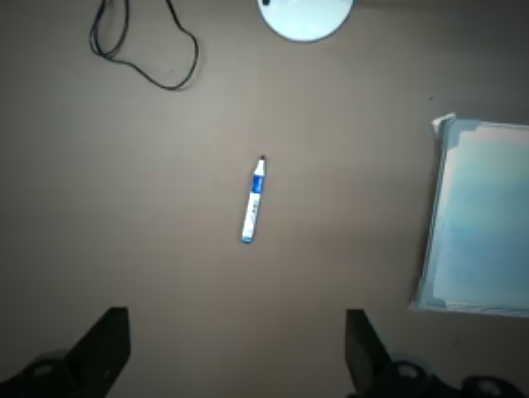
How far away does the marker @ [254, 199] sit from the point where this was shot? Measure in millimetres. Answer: 568
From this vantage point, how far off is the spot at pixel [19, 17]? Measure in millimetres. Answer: 546
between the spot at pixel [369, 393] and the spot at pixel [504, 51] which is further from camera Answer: spot at pixel [504, 51]
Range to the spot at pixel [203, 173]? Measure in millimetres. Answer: 575
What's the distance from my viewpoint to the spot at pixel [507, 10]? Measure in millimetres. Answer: 528
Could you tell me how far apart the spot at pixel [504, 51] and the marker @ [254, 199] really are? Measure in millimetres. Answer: 425
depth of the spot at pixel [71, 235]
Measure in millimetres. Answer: 595
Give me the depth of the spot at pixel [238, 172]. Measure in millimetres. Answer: 573
